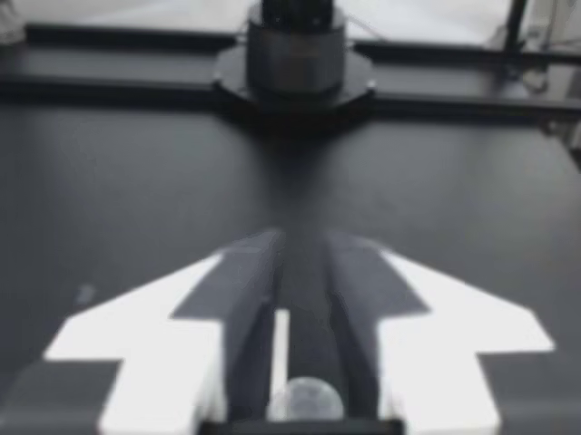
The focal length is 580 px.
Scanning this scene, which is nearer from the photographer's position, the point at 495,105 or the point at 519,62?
the point at 495,105

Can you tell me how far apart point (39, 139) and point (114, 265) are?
233mm

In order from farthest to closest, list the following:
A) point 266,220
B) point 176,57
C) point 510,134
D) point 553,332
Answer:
point 176,57 → point 510,134 → point 266,220 → point 553,332

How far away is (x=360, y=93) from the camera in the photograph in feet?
2.276

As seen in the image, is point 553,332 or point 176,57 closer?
point 553,332

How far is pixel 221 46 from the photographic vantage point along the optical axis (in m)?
0.840

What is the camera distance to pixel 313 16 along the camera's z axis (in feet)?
2.139

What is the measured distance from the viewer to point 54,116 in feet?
2.192

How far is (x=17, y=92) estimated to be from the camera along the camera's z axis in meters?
0.705

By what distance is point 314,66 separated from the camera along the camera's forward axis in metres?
0.670

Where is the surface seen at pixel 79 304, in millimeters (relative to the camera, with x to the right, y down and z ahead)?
(-176, 70, 444)

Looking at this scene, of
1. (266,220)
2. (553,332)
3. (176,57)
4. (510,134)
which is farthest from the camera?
(176,57)

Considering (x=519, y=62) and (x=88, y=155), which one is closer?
(x=88, y=155)

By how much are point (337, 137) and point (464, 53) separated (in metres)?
0.301

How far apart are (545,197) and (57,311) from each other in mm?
462

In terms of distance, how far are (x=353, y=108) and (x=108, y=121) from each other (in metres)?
0.287

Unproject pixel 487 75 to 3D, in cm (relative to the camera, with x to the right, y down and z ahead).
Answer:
(24.9, -19.3, 80.4)

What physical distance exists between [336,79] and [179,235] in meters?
0.301

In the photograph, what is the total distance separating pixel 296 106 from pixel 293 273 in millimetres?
256

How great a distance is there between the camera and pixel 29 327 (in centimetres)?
42.6

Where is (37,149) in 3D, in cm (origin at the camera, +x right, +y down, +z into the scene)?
(-28.7, -6.9, 61.3)

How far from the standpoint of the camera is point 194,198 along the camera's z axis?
55.7 centimetres

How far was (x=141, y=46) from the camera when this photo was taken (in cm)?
83.2
